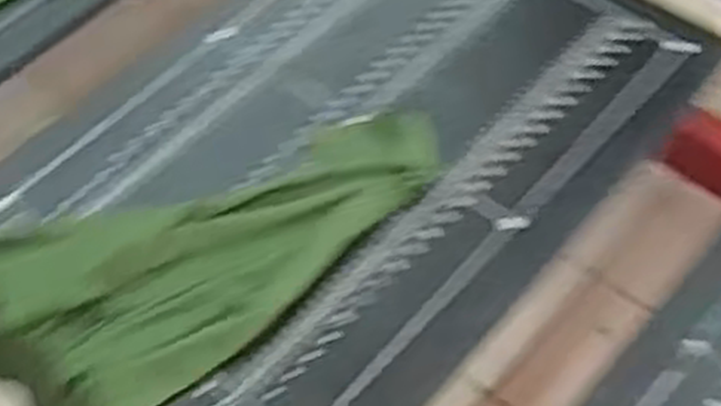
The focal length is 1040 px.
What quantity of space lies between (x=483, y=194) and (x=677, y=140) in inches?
8.95

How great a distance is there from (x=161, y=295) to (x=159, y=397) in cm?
7.5

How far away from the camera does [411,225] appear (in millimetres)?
840

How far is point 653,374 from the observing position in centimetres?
76.9

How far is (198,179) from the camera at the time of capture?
0.859 metres

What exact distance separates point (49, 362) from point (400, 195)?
30.2 cm

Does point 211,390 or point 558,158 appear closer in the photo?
point 211,390

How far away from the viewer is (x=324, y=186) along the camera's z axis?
82.9cm

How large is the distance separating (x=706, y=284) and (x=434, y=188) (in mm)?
223

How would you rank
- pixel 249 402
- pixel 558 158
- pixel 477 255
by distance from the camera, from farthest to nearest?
pixel 558 158, pixel 477 255, pixel 249 402

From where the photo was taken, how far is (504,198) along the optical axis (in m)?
0.869

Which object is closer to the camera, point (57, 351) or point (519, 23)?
point (57, 351)

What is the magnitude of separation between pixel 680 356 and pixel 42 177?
527mm

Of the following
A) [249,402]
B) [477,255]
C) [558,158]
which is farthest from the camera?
[558,158]

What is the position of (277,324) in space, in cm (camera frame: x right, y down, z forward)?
(-6.2, 9.1, 77.2)

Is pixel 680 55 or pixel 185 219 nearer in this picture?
pixel 185 219

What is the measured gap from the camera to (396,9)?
0.969 metres

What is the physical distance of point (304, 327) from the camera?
0.780 metres

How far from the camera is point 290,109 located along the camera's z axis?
0.908 metres

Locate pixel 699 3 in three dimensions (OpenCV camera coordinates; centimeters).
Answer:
(32.0, -18.8, 101.3)

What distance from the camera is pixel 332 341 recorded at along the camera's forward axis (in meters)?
0.772

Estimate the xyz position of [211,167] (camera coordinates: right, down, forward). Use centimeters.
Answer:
(-12.4, -3.0, 86.6)

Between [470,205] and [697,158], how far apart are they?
0.256m
